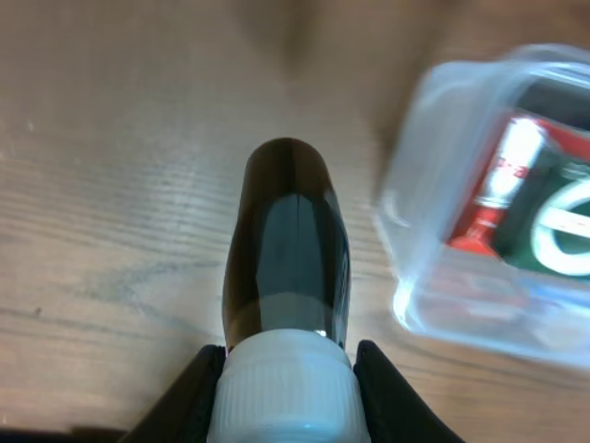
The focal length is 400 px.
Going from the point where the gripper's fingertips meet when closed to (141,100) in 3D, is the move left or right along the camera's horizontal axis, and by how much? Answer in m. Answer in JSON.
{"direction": "left", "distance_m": 0.086}

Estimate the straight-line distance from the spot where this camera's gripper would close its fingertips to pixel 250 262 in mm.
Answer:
26

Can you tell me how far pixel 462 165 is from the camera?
0.839ft

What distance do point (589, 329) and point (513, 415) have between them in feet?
0.358

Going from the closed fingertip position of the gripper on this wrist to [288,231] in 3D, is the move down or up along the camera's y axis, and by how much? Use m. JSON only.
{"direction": "up", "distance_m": 0.031}

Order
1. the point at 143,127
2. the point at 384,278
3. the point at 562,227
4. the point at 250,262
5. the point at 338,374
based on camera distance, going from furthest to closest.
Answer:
the point at 384,278 > the point at 143,127 > the point at 562,227 > the point at 250,262 > the point at 338,374

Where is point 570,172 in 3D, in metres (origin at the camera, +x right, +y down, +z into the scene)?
(0.138, -0.024, 0.204)

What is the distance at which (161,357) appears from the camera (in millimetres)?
319

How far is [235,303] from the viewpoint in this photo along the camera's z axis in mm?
100

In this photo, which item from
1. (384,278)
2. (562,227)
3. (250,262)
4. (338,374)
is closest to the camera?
(338,374)

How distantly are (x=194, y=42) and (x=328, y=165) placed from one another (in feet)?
0.356

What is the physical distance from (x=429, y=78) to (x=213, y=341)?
0.244 meters

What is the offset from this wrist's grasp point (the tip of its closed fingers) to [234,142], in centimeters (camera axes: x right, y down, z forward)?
(-3.3, -8.4, 15.4)

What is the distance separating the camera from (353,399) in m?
0.076

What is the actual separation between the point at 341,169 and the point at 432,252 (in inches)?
3.76

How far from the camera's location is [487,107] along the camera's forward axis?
0.826 ft

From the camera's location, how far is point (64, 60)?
0.222 metres

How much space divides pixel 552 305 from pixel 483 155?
0.161 meters

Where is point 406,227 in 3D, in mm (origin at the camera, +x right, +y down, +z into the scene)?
(77, 4, 283)

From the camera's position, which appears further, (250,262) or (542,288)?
(542,288)

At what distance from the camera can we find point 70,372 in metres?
0.320

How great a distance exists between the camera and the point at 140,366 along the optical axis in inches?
12.67

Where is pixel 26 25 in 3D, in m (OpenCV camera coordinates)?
(-0.149, -0.109, 0.213)

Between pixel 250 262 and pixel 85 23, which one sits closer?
pixel 250 262

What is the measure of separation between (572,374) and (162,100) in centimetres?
40.1

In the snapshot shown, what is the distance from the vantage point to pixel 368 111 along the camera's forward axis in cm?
24.7

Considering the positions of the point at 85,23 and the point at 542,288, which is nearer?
the point at 85,23
